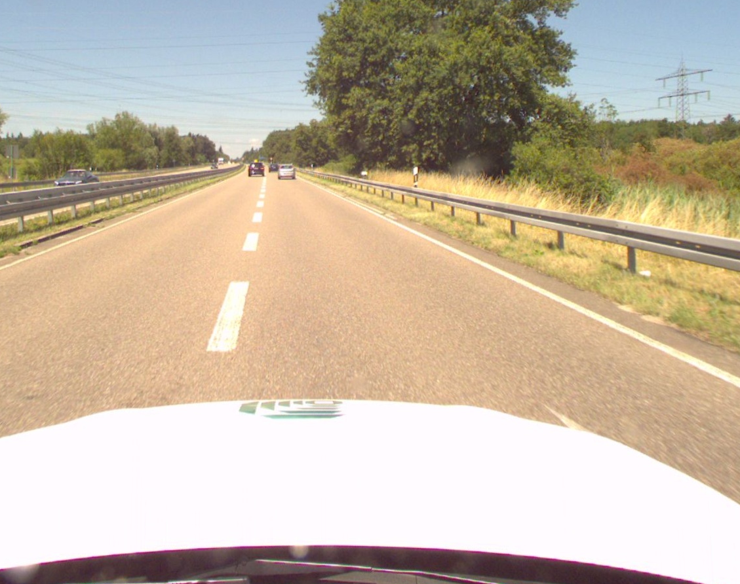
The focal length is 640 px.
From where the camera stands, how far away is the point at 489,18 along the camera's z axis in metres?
36.2

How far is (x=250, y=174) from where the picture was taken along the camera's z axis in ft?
239

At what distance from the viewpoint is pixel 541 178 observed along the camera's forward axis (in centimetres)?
1922

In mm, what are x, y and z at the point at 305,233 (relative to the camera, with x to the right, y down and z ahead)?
(-1458, -1270, 13956)

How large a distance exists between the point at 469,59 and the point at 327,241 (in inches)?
998

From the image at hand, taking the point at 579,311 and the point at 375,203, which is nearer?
the point at 579,311

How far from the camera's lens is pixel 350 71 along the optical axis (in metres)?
41.1

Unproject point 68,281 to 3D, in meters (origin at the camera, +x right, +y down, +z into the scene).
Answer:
(-4.01, -0.10, 8.12)

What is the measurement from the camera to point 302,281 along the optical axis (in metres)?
8.30

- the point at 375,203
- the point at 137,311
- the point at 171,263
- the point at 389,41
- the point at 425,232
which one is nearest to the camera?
the point at 137,311

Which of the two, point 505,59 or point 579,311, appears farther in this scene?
point 505,59

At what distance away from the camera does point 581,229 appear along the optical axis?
9.66m

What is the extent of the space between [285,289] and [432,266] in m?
2.65

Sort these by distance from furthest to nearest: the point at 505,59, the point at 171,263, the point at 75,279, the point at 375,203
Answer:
the point at 505,59 → the point at 375,203 → the point at 171,263 → the point at 75,279

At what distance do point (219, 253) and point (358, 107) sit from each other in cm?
3147

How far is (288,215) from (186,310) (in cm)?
1221

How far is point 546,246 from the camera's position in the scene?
432 inches

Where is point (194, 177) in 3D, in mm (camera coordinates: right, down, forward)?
(-12630, -7978, 43800)

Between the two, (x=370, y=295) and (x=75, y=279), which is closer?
(x=370, y=295)

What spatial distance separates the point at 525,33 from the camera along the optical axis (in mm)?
38138

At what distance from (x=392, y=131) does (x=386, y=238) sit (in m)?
28.9

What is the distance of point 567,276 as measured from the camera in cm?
856

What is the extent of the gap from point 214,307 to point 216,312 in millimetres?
279
